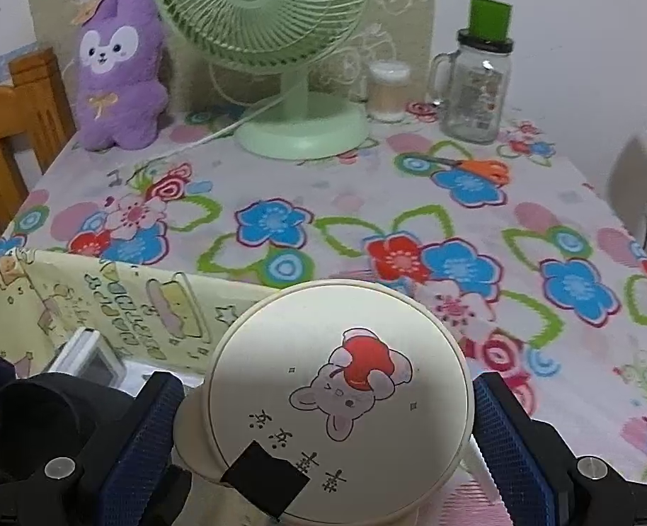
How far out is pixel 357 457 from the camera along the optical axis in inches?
3.94

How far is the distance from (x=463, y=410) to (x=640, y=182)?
0.94m

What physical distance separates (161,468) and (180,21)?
1.375 ft

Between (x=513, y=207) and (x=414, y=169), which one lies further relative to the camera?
(x=414, y=169)

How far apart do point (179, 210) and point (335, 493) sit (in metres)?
0.37

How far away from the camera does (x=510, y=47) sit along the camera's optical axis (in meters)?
0.45

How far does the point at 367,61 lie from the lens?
587mm

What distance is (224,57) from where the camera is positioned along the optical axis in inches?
15.85

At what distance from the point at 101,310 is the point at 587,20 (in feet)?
2.50

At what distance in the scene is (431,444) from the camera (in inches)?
3.98

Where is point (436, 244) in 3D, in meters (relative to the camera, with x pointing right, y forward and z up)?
(0.101, 0.381, 0.016)

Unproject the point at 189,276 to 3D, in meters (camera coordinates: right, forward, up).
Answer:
(-0.068, 0.215, -0.007)

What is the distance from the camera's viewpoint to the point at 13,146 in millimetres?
590

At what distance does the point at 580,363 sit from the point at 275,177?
34.8 cm

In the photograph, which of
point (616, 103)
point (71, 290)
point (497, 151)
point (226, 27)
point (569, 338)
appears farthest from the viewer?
point (616, 103)

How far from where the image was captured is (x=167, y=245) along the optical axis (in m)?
0.38

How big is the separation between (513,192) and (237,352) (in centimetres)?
41.5

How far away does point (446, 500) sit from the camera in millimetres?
219

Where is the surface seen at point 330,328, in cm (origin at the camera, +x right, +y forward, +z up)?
(0.2, 12.2, -1.9)

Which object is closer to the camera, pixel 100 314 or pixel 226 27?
pixel 100 314

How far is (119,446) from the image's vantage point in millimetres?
79

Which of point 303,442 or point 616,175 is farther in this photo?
point 616,175

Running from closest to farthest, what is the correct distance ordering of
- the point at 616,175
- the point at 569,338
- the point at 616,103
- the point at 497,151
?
the point at 569,338, the point at 497,151, the point at 616,103, the point at 616,175
